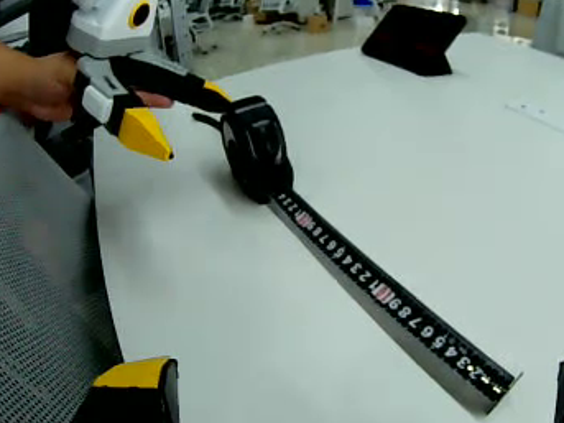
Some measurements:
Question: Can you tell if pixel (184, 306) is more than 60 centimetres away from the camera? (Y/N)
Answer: N

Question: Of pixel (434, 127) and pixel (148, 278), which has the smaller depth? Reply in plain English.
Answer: Pixel (148, 278).

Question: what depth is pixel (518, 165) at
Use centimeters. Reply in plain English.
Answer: Maybe 31.7 centimetres.

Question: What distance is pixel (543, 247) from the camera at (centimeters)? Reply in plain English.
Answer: I'd say 22.7 centimetres.

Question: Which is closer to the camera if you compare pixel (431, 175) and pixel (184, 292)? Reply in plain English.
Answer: That would be pixel (184, 292).

